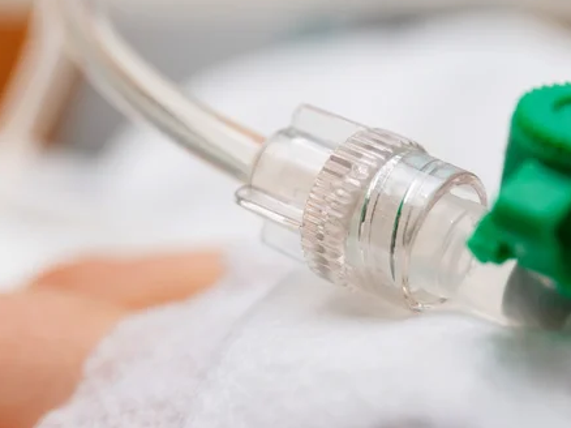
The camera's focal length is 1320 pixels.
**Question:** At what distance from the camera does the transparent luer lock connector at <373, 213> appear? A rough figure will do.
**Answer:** It's about 0.08 metres away.

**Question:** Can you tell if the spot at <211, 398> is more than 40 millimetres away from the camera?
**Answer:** Yes.

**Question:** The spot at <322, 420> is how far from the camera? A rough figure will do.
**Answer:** About 0.07 metres from the camera.

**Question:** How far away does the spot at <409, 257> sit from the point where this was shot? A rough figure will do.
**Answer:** Approximately 0.08 metres.

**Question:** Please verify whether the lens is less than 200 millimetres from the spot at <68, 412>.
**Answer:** Yes.

